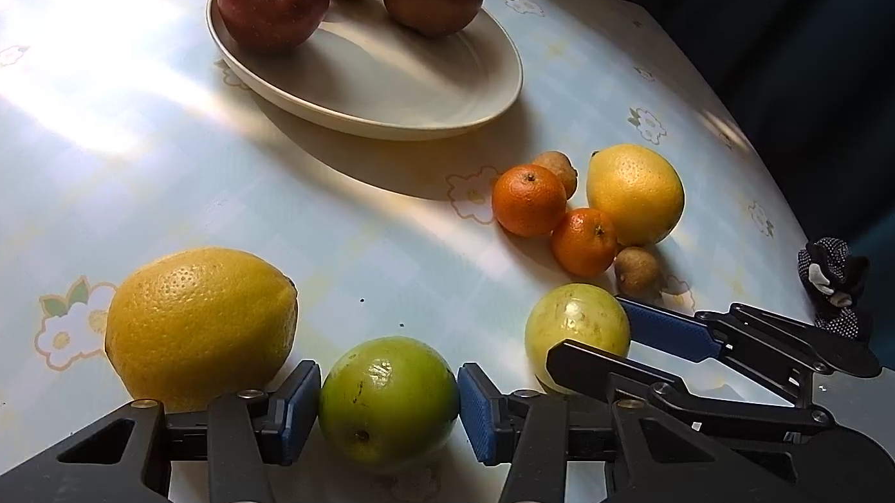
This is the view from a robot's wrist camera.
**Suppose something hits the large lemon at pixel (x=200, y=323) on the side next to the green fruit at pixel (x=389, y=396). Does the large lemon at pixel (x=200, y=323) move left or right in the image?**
Left.

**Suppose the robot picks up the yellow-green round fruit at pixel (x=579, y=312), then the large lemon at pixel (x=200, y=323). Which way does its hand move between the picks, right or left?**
Left.

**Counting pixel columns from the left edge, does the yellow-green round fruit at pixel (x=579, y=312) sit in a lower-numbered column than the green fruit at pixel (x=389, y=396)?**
No.

